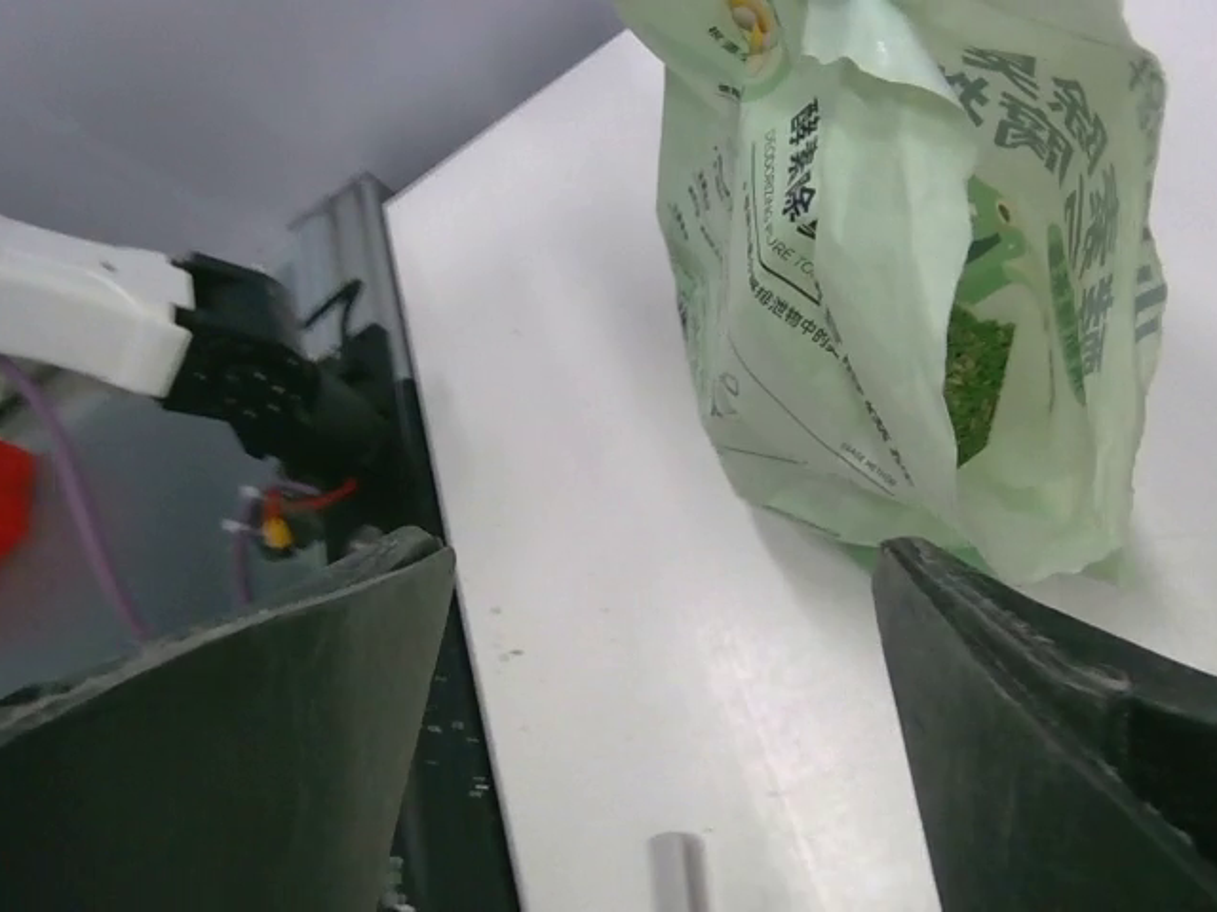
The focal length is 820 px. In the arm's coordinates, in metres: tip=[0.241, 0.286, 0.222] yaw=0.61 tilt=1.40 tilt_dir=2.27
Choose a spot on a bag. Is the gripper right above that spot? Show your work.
Bag: at (911, 143)
Spot straight below the gripper: (904, 743)
Error right in the image ~ 0.056 m
Error up in the image ~ 0.099 m
Image right, in the arm's axes = (cos(yaw), sin(yaw)) = (cos(0.61), sin(0.61)) = (0.820, 0.573)
Image up, in the arm's axes = (-sin(yaw), cos(yaw)) = (-0.573, 0.820)
Move = error right * image right + error up * image up = 0.056 * (0.820, 0.573) + 0.099 * (-0.573, 0.820) = (-0.011, 0.113) m
Target = tip + move = (0.241, 0.286) + (-0.011, 0.113) = (0.230, 0.399) m
Distance to move = sqrt((-0.011)**2 + 0.113**2) = 0.114 m
Lined up (within 0.02 m)? 0.114 >= 0.02, so no
